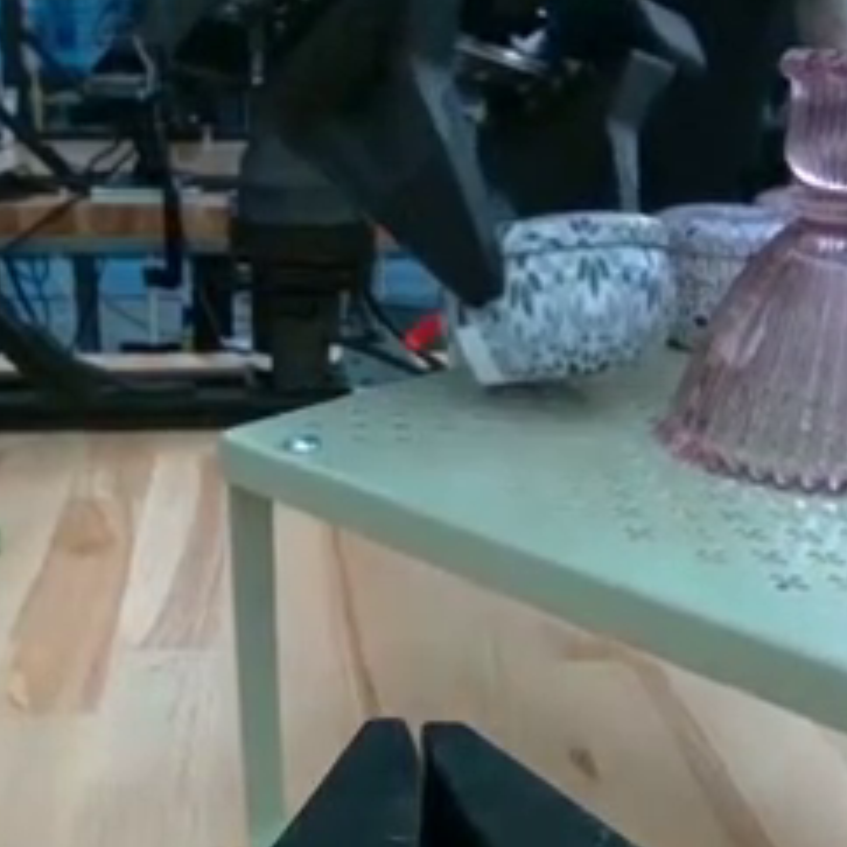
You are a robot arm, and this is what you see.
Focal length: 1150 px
- How wide does the hand have to open to take the patterned blue-grey cup at x=572, y=320? Spell it out.
- Five centimetres
